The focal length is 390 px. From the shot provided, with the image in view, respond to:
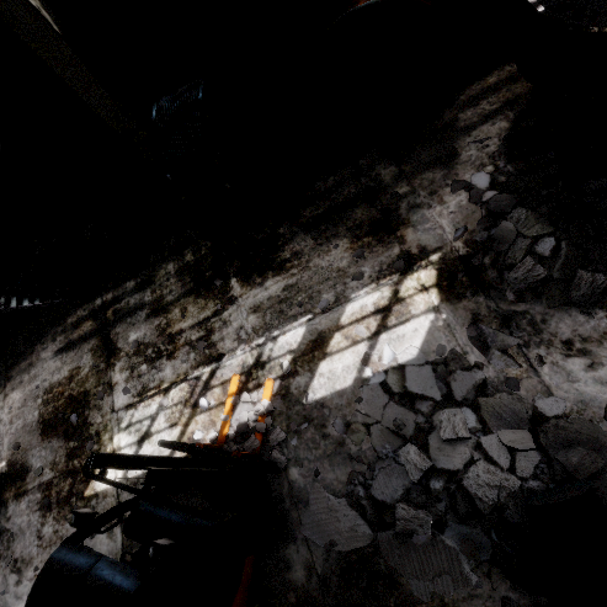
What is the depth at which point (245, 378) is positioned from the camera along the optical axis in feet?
19.7

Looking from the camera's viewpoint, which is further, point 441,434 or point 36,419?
point 36,419

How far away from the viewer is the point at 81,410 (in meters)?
6.88

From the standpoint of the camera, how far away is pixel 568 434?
4.45 metres

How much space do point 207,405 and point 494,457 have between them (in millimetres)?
3908

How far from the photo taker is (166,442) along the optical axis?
4.83 metres

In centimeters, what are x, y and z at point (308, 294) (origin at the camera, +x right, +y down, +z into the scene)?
(5, -13, 618)

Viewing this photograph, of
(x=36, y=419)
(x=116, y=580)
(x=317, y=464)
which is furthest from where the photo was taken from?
(x=36, y=419)

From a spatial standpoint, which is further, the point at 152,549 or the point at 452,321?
the point at 452,321

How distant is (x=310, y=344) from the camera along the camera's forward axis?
5.85m

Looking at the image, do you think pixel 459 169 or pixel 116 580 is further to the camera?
pixel 459 169

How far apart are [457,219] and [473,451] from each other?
3.14 m

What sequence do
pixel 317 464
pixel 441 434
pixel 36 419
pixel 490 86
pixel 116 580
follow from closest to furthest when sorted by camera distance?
pixel 116 580 < pixel 441 434 < pixel 317 464 < pixel 490 86 < pixel 36 419

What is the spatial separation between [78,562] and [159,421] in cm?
288

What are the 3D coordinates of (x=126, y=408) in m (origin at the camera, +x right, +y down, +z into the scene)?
(-3.08, 1.81, 6.56)

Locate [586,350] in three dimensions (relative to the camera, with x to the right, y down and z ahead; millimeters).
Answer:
(3169, 533, 4696)

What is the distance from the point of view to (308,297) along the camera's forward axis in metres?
6.16

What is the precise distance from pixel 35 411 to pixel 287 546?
18.5 feet

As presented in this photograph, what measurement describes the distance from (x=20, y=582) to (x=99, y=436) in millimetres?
2533

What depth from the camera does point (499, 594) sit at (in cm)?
413

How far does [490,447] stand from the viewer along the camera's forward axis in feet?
14.6

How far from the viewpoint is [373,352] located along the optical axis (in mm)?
5493

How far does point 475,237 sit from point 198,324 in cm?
449
